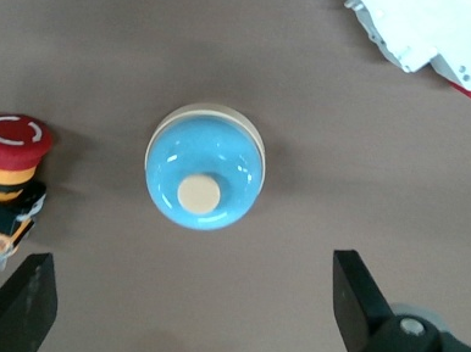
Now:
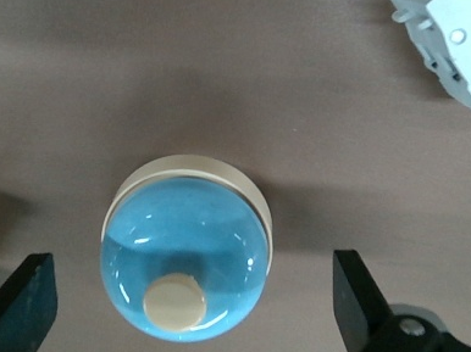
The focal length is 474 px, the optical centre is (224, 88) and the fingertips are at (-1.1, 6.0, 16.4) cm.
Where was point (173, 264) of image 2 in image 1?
[198, 170]
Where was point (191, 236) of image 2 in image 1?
[209, 152]
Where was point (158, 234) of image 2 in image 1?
[186, 151]
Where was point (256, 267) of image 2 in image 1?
[254, 176]
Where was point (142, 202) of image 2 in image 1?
[174, 131]
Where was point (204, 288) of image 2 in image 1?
[219, 185]
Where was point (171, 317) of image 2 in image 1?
[196, 202]
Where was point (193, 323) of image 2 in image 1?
[211, 207]
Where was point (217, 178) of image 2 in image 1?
[226, 116]
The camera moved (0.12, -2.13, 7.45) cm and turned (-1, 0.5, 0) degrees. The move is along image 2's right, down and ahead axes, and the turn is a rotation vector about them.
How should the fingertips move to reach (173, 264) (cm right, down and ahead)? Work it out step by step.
Same point in image 1: (198, 170)
Lens distortion: small
Without the rotation = (198, 170) rotated by (1, -0.5, 0) degrees = (194, 162)
Shift in y = 162 - 264 = -102 px
Pixels from centre = 162 - 88 = 74 px
Depth = (focal length * move down - pixels from centre * move ahead) / shift = (474 * (-2.13) - 74 * 7.45) / (-102) = (-1009.62 - 551.3) / (-102) = -1560.92 / (-102) = 15.3 cm
Right of the camera = (x - centre x) * depth / focal length = (173 - 224) * 15.3 / 474 = -1.6 cm
Down from the camera = (y - centre y) * depth / focal length = (264 - 88) * 15.3 / 474 = 5.7 cm
Offset = (right, down, depth) - fingertips = (-1.6, 5.7, 15.3) - (-1.1, 6.0, 16.4) = (-0.5, -0.3, -1.1) cm
Would the fingertips close on that exact spot? yes
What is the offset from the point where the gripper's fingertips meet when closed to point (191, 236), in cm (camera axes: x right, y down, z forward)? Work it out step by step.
Same point in image 1: (209, 152)
Lens distortion: small
Without the rotation = (209, 152) rotated by (1, -0.5, 0) degrees = (205, 144)
Shift in y = 144 - 236 = -92 px
Pixels from centre = 144 - 88 = 56 px
Depth = (focal length * move down - pixels from centre * move ahead) / shift = (474 * (-2.13) - 56 * 7.45) / (-92) = (-1009.62 - 417.2) / (-92) = -1426.82 / (-92) = 15.5 cm
Right of the camera = (x - centre x) * depth / focal length = (191 - 224) * 15.5 / 474 = -1.1 cm
Down from the camera = (y - centre y) * depth / focal length = (236 - 88) * 15.5 / 474 = 4.8 cm
Offset = (right, down, depth) - fingertips = (-1.1, 4.8, 15.5) - (-1.1, 6.0, 16.4) = (0.0, -1.2, -0.9) cm
Would the fingertips close on that exact spot? maybe
